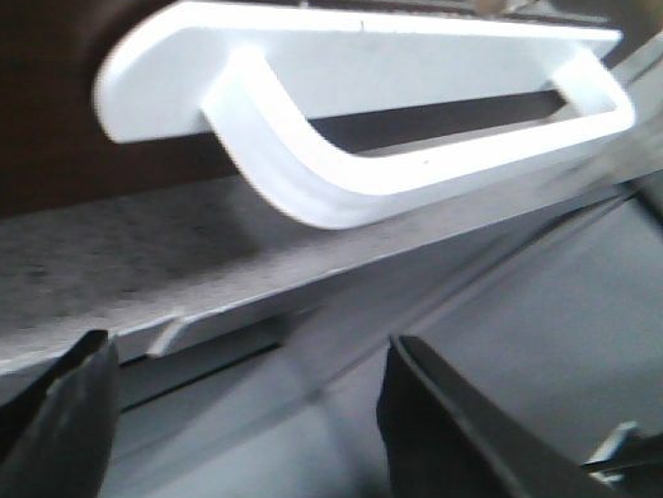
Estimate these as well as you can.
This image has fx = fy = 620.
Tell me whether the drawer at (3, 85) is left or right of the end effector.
left
